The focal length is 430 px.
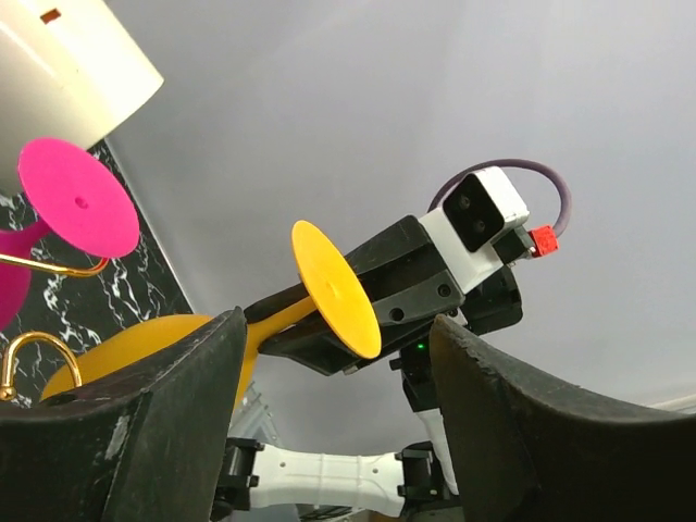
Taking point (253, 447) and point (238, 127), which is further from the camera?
point (238, 127)

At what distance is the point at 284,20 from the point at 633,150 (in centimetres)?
56.3

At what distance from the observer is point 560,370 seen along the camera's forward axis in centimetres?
70.4

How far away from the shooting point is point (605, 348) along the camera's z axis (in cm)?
67.7

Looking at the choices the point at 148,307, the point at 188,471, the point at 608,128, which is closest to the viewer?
the point at 188,471

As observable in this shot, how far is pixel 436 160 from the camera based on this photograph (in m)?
0.67

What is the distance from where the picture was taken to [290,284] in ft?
2.60

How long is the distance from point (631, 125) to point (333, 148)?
1.428 feet

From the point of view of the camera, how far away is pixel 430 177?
26.66 inches

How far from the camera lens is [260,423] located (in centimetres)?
82.7

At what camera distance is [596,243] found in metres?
0.64

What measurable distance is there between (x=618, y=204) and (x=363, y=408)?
54.6 centimetres

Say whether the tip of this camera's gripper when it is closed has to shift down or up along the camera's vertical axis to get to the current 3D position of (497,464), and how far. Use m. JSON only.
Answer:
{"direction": "down", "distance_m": 0.019}

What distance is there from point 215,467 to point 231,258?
0.72 m

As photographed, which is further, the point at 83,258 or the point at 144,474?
the point at 83,258

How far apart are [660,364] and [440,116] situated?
1.711 ft

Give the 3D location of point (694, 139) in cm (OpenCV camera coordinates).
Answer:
(48.4, -17.0, 57.5)

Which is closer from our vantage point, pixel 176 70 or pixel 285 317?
pixel 285 317

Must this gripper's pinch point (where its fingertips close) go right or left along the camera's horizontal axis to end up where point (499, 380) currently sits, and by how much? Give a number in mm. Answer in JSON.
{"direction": "right", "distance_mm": 34}

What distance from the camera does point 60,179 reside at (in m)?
0.23

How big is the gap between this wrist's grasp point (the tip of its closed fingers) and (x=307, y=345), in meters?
0.09

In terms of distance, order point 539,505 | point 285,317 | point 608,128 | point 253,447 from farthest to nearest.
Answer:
point 608,128 → point 253,447 → point 285,317 → point 539,505

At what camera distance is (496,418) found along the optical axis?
8.1 centimetres

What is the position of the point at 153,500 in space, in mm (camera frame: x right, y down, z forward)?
(-34, 43, 77)

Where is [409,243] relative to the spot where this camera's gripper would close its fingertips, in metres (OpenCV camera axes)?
(0.045, -0.032, 0.116)

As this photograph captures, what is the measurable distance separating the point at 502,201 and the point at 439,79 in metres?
0.46

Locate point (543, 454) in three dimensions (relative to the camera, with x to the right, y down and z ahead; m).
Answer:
(0.030, 0.028, 0.062)
